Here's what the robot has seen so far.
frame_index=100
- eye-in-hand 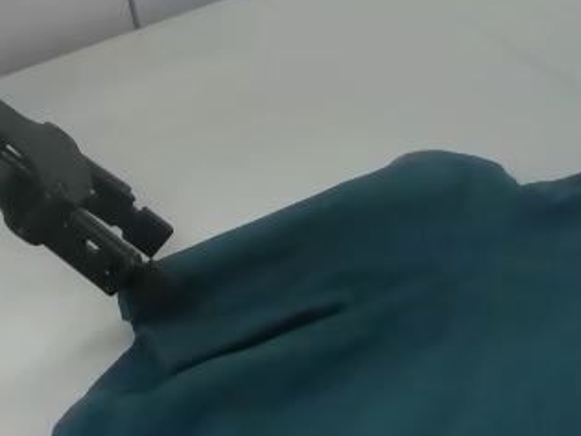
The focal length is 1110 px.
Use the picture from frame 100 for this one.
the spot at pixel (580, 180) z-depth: 54.1 cm
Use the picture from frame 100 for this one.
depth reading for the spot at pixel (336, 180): 58.7 cm
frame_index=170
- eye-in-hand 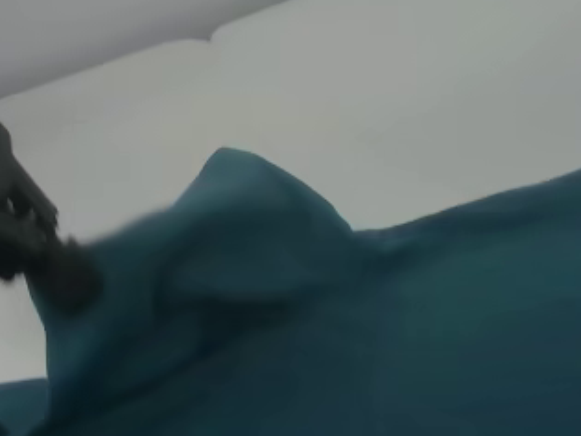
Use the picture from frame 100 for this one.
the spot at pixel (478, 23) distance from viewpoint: 70.2 cm
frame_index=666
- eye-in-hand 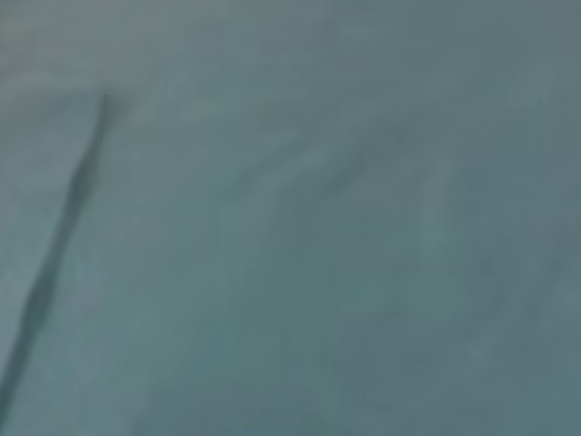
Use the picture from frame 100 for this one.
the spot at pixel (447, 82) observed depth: 64.9 cm
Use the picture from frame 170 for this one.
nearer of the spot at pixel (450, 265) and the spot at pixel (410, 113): the spot at pixel (450, 265)
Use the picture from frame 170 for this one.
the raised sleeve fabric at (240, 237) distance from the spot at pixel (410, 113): 20.3 cm
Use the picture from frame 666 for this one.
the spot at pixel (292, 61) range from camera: 41.9 cm
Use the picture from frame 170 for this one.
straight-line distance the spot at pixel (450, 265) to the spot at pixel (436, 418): 10.7 cm
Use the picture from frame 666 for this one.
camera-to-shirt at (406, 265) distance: 35.1 cm
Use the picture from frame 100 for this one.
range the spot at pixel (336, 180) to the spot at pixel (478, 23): 17.7 cm
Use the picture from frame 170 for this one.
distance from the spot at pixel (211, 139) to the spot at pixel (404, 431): 29.3 cm
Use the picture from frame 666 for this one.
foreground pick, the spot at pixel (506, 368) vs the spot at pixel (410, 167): the spot at pixel (506, 368)
